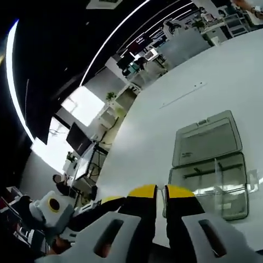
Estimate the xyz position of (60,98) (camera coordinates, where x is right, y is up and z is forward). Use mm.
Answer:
(-3247, 1412, 4325)

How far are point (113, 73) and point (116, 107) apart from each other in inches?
122.45

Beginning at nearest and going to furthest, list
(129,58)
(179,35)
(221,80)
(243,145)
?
(243,145)
(221,80)
(179,35)
(129,58)

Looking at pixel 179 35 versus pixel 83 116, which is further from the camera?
pixel 83 116

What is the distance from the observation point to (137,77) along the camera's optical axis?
7.366 feet

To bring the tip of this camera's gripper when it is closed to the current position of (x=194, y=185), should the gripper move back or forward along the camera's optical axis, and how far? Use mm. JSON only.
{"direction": "forward", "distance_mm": 91}

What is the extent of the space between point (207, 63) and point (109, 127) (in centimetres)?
468.6

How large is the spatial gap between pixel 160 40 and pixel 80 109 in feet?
16.29

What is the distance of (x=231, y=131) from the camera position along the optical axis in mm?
173

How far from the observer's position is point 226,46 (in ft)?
1.42

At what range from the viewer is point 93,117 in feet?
16.51

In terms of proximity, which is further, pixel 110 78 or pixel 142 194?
pixel 110 78

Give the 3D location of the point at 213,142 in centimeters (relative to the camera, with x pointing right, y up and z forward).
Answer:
(17.7, -2.3, 20.7)

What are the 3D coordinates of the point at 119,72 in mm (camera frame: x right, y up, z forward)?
(-797, 3166, 5655)

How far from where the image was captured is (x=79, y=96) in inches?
193.95

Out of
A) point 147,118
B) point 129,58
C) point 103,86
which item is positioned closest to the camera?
point 147,118

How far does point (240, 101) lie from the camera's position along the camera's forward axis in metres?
0.21

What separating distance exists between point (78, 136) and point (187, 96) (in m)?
0.84

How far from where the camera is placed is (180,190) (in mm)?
85

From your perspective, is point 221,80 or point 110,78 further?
point 110,78

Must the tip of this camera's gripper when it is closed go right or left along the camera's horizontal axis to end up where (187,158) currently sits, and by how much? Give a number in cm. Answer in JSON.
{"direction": "right", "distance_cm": 8.9}

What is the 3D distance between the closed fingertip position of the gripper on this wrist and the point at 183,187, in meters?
0.16

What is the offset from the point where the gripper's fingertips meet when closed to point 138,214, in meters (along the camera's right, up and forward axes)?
(-0.037, 0.006, -0.061)

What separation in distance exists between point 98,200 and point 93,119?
4817 millimetres

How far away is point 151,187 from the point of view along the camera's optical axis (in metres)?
0.10

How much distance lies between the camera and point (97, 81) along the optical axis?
553.5cm

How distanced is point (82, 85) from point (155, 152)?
5823 millimetres
